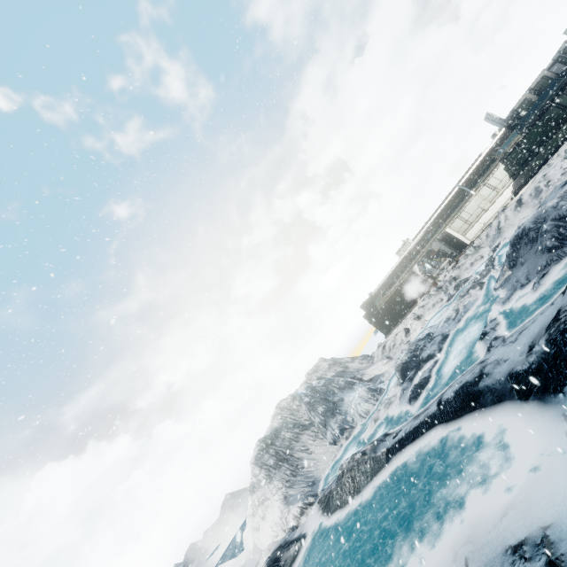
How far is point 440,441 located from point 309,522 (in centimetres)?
1079

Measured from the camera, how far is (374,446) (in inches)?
589

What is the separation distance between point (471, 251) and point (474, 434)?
848 inches

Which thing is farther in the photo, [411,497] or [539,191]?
[539,191]

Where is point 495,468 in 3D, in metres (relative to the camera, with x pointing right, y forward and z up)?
(5.85, 7.82, -5.09)

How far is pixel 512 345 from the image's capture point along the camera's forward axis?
34.0 feet

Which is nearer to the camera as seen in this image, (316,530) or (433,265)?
(316,530)

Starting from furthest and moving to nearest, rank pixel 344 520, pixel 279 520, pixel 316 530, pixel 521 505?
pixel 279 520, pixel 316 530, pixel 344 520, pixel 521 505

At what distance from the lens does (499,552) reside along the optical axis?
5848 millimetres

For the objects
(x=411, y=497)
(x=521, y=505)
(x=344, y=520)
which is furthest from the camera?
(x=344, y=520)

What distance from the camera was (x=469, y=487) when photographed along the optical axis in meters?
8.17

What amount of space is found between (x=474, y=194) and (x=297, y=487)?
3046cm

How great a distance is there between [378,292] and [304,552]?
2833cm

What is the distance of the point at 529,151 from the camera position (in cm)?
2497

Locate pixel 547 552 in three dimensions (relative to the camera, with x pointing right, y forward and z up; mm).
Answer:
(4671, 5008, -4750)

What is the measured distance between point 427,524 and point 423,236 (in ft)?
98.1

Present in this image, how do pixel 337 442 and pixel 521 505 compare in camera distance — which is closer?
pixel 521 505

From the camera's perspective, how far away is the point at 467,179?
29844mm

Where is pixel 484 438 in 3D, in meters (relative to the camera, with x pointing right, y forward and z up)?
(6.38, 9.01, -4.94)

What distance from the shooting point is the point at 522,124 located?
25469 millimetres

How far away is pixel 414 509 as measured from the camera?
9703 millimetres

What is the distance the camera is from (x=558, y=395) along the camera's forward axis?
23.7 ft

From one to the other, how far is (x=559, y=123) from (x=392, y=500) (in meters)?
31.4
